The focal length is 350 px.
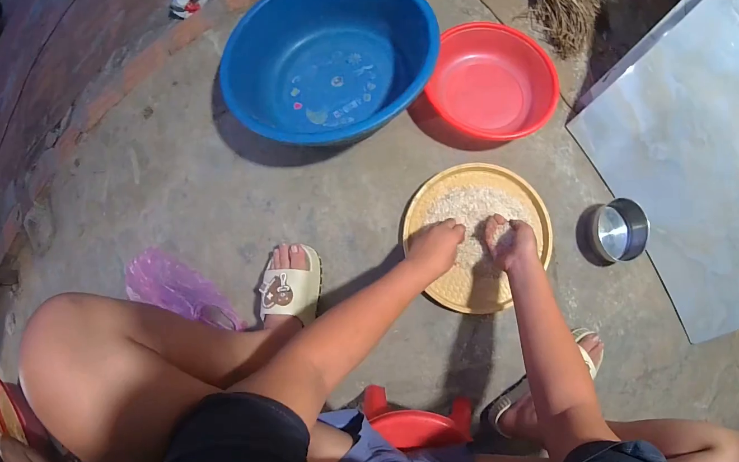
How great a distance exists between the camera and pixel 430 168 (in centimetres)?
64.2

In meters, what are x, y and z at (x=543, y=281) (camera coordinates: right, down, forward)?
(0.241, 0.074, 0.437)

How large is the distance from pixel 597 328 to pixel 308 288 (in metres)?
0.551

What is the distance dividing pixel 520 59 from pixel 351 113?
35.8cm

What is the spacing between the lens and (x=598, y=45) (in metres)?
0.593

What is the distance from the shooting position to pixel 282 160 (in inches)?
27.11

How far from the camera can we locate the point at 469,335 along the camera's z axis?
0.584 meters

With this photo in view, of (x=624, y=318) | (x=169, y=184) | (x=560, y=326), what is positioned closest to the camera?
(x=560, y=326)

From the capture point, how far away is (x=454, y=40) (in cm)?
57.8

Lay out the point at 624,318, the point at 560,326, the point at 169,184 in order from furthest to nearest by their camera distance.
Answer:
the point at 169,184 → the point at 624,318 → the point at 560,326

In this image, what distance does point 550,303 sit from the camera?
410mm

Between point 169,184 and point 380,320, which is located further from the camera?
point 169,184

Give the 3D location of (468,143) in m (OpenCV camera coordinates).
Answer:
(0.189, -0.169, 0.633)

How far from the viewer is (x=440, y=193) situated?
61.9 cm

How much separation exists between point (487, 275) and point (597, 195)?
0.290 meters

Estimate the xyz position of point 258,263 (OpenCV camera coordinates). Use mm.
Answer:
(-220, 66, 654)

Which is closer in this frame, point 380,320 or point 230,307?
point 380,320

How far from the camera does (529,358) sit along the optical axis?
0.387 meters

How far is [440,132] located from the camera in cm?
64.6

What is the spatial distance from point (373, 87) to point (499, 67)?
26.2 cm

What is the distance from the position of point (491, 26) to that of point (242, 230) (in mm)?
639

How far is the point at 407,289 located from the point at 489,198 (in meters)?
0.252

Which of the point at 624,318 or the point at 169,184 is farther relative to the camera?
the point at 169,184
